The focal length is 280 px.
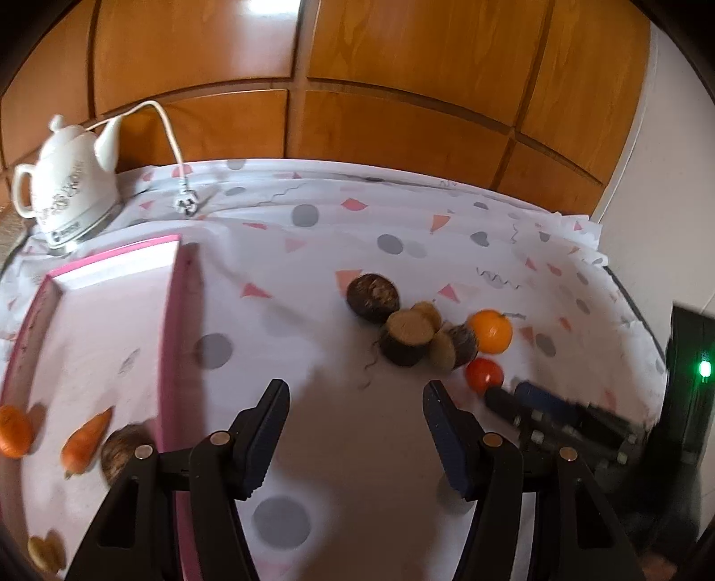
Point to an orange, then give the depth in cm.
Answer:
(490, 332), 20.1 cm

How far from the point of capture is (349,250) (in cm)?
27.4

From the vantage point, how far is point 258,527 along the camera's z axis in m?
0.104

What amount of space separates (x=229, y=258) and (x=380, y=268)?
14.4 centimetres

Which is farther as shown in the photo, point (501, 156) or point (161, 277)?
point (501, 156)

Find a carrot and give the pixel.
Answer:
(85, 440)

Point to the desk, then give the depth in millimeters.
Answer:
[402,215], 307 millimeters

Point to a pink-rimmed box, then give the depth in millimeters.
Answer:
[172,313], 161 millimeters

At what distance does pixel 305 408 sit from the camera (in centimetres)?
15.8

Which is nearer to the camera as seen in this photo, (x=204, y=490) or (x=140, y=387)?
(x=204, y=490)

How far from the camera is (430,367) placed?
0.196 metres

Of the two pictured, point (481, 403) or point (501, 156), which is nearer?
point (481, 403)

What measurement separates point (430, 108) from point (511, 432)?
17.52 inches

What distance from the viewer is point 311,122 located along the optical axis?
1.113ft

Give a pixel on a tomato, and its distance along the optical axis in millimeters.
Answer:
(484, 374), 178 millimeters

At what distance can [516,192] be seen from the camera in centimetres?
45.5

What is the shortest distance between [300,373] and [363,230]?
0.614ft

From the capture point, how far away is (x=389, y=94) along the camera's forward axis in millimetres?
316

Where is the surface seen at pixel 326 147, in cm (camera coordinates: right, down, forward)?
(-4.4, -25.6, 37.4)

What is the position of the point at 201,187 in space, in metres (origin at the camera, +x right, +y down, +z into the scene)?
(-0.224, -0.181, 0.328)

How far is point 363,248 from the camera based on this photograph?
0.923 feet

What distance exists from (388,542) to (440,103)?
52.0cm
